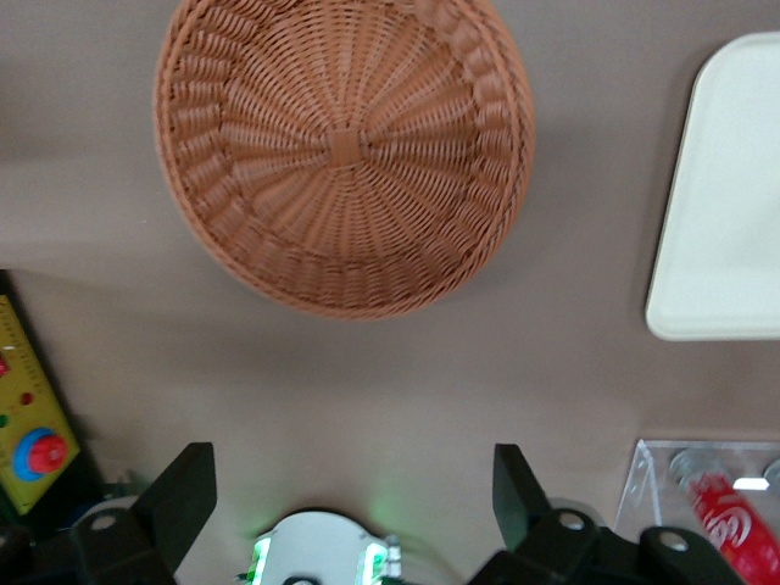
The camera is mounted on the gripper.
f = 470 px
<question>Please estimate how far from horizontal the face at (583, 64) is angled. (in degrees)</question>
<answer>0°.</answer>
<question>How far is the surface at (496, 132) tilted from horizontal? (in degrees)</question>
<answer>60°.</answer>
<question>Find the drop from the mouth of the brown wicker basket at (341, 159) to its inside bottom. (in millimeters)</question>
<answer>45 mm.</answer>
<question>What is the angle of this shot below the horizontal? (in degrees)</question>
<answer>62°.</answer>
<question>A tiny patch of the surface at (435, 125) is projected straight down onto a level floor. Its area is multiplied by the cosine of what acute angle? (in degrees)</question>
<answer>2°.</answer>
